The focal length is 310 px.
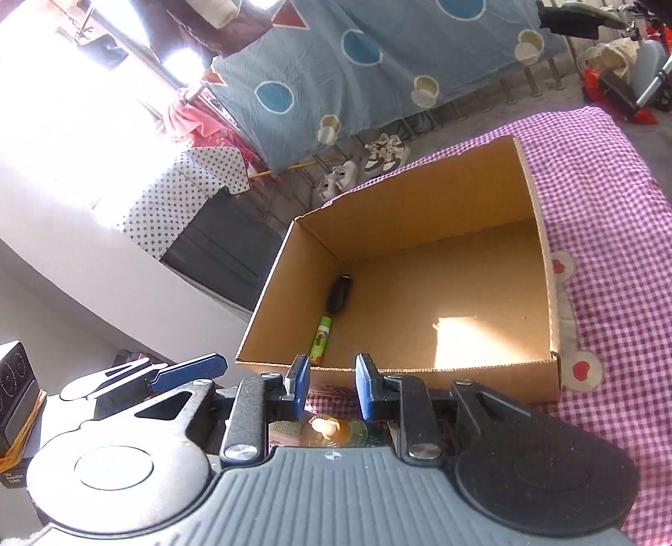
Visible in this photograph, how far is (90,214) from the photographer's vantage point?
75.0 centimetres

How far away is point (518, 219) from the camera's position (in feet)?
0.96

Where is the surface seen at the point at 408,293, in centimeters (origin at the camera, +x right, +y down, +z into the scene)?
(8.4, 0.7, 34.9)

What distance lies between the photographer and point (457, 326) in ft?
0.94

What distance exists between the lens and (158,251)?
0.97 meters

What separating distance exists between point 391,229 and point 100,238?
88.5 cm

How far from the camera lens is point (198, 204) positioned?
109.8 centimetres

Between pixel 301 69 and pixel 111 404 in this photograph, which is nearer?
pixel 111 404

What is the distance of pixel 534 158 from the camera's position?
1.043ft

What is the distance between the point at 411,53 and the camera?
102.6 centimetres

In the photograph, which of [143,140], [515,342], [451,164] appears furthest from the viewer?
[143,140]

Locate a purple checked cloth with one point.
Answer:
(608, 202)

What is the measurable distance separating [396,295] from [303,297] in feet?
0.38

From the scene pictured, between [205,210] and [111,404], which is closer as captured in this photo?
[111,404]

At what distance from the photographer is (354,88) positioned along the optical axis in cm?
123.4

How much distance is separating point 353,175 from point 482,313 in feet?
4.55

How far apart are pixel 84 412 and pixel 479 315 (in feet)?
1.10

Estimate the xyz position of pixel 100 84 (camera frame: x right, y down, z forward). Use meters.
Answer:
(-1.506, -1.304, 1.277)

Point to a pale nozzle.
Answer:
(325, 426)
